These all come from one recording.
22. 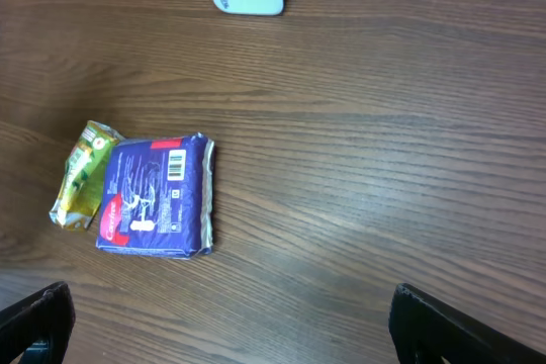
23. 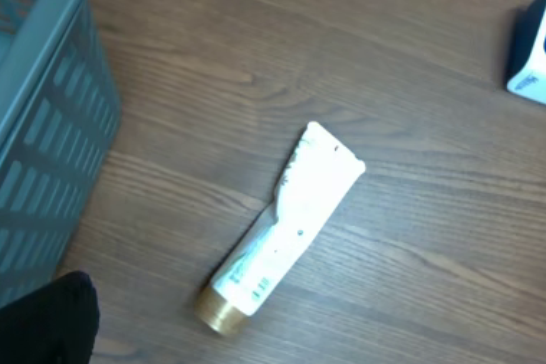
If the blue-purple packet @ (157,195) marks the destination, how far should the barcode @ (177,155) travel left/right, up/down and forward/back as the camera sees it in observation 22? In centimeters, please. left by 2.1, down by 4.2, back by 0.1
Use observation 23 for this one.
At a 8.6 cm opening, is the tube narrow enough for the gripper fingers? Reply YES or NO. YES
